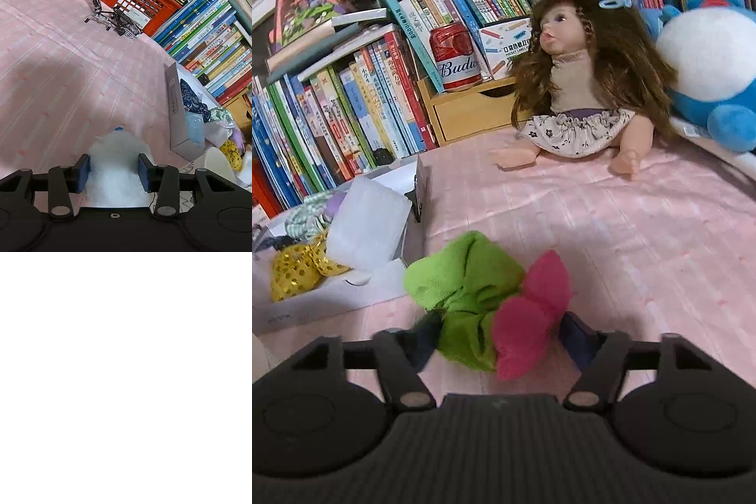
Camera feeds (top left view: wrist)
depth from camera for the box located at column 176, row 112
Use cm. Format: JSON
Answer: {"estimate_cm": 29.6}
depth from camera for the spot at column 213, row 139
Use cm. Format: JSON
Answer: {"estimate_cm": 29.5}
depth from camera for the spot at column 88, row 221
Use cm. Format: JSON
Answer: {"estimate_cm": 5.6}
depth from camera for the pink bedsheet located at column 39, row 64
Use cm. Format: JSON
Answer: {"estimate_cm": 18.9}
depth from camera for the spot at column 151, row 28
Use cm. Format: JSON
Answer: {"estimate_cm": 43.8}
